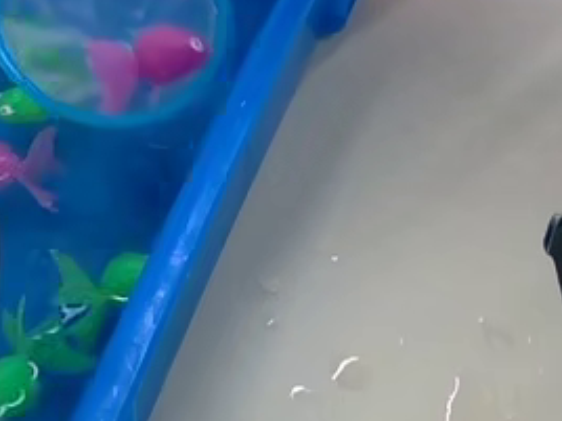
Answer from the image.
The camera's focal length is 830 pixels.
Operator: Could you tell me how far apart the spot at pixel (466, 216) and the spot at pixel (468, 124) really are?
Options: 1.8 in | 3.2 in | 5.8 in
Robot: 1.8 in
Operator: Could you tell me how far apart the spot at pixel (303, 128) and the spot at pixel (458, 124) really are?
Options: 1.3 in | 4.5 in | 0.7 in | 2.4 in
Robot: 2.4 in
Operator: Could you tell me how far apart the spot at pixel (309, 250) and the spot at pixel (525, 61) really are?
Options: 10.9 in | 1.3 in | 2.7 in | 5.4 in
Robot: 5.4 in
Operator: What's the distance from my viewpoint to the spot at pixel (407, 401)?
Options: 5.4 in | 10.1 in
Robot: 10.1 in
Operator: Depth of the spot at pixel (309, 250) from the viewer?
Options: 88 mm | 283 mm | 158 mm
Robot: 283 mm
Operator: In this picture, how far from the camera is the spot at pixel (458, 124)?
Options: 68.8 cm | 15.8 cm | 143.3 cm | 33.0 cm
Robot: 33.0 cm
